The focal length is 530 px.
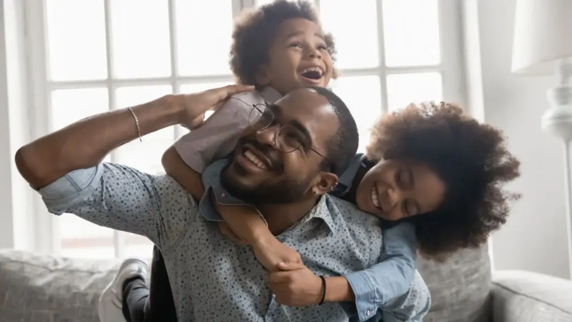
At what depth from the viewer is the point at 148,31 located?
7.52ft

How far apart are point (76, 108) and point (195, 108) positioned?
1.46 metres

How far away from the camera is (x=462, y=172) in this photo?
3.59 ft

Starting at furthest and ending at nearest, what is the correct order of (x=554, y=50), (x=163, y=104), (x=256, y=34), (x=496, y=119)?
(x=496, y=119) > (x=554, y=50) > (x=256, y=34) > (x=163, y=104)

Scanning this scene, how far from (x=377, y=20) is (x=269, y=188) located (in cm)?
152

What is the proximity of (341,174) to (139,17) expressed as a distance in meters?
1.55

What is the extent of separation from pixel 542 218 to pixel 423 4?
1.02 metres

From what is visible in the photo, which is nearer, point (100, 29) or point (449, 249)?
point (449, 249)

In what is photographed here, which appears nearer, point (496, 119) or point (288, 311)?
point (288, 311)

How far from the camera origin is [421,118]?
1.15 m

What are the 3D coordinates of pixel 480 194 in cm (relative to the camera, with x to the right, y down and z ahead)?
(41, 7, 112)

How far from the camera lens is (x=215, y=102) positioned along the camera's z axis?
1.06m

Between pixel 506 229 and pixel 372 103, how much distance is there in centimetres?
74

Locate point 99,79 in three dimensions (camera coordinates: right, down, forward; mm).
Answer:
(-803, -350, 2264)

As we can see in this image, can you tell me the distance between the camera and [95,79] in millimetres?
2270

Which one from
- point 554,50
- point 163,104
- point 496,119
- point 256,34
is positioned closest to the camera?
point 163,104

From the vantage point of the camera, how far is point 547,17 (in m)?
1.54

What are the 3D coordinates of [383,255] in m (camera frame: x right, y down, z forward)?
(0.20, 0.19, 1.07)

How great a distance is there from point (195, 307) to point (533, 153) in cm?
151

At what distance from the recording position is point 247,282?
1042 mm

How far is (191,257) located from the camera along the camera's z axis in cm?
106

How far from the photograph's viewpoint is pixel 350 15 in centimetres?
229

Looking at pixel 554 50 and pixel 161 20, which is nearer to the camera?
pixel 554 50
